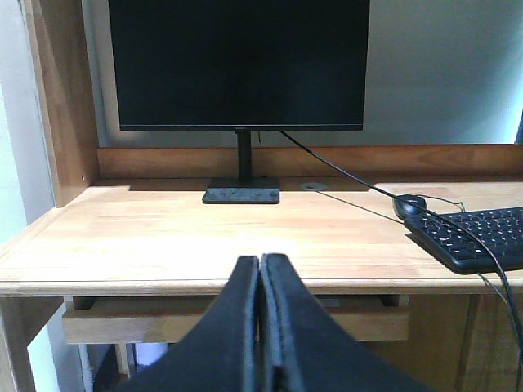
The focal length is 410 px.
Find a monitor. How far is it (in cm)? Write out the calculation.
Position in the image: (239, 61)
Opposite edges: (118, 102), (364, 102)
Size in pixels = 364 - 118 = 246 px
Physical size ≈ 54.2 cm
Depth = focal length · physical size / size in pixels = 410 · 54.2 / 246 = 90.3 cm
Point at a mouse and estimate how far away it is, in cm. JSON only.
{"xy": [409, 203], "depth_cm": 82.2}
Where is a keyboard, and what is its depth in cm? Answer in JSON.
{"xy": [498, 232], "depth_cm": 69.3}
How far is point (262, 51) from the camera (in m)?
0.879
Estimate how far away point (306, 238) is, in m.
0.739
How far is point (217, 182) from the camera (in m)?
1.030
